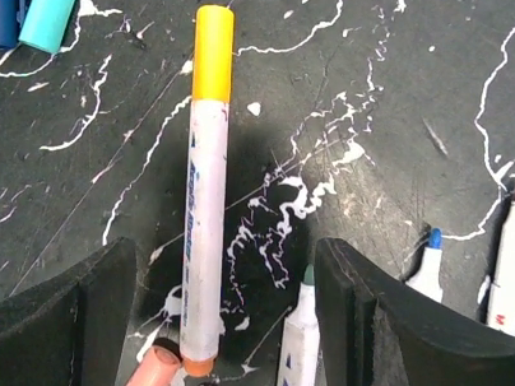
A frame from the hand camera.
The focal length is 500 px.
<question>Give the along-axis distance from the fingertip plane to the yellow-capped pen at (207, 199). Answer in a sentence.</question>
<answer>Ignoring sideways offset, the yellow-capped pen at (207, 199) is ahead of the fingertips along the gripper's axis by 0.8 inches.</answer>
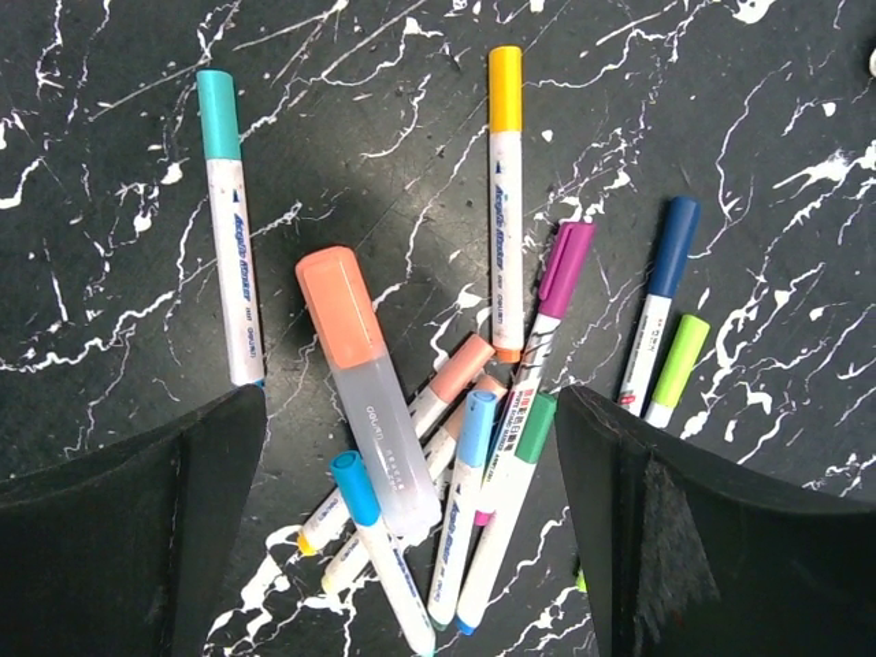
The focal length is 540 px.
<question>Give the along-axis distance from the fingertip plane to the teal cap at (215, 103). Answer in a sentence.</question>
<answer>Ignoring sideways offset, the teal cap at (215, 103) is ahead of the fingertips along the gripper's axis by 4.1 inches.</answer>
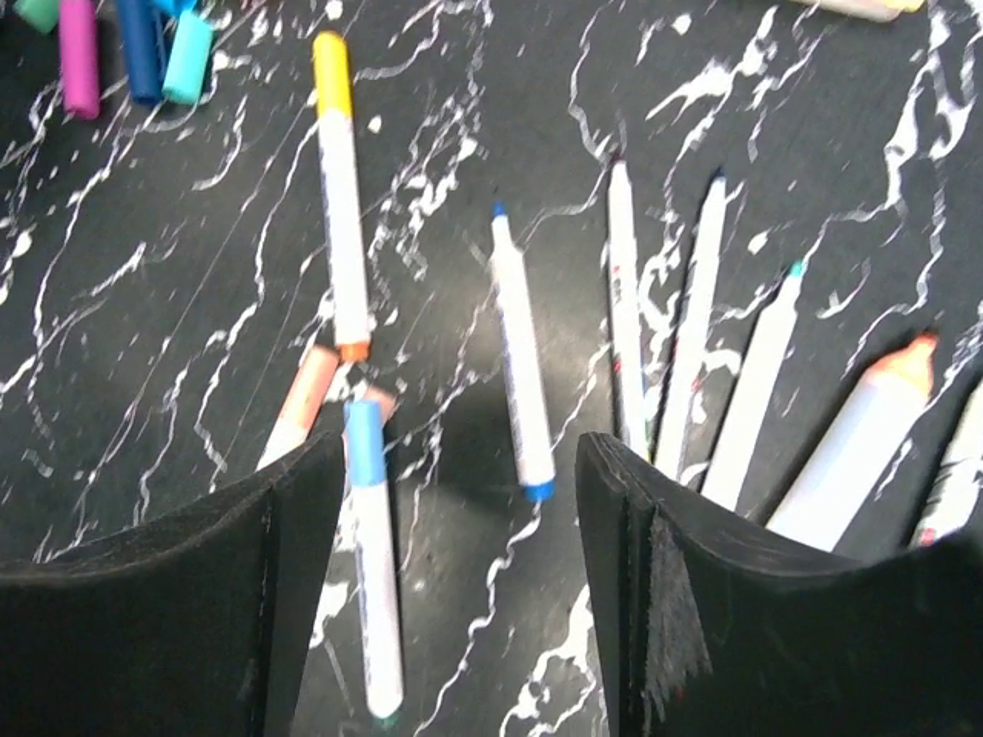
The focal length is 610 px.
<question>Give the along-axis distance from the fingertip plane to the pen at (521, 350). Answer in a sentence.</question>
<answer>Ignoring sideways offset, the pen at (521, 350) is ahead of the fingertips along the gripper's axis by 2.6 inches.</answer>
